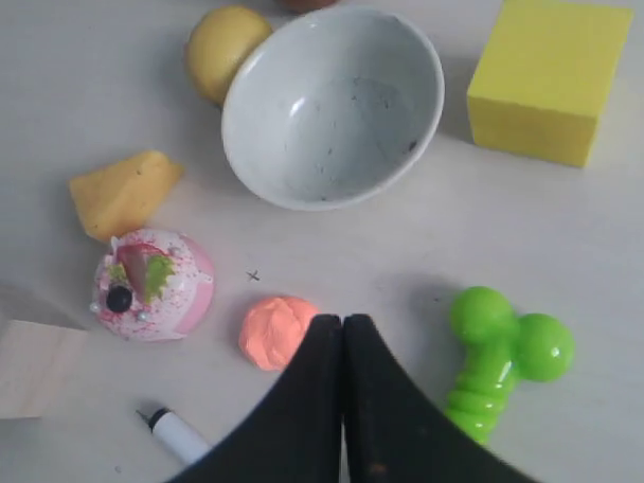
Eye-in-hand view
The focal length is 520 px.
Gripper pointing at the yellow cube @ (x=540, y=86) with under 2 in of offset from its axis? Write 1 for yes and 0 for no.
0
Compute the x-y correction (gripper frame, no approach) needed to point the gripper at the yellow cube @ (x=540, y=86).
right 3.8 in; up 1.6 in
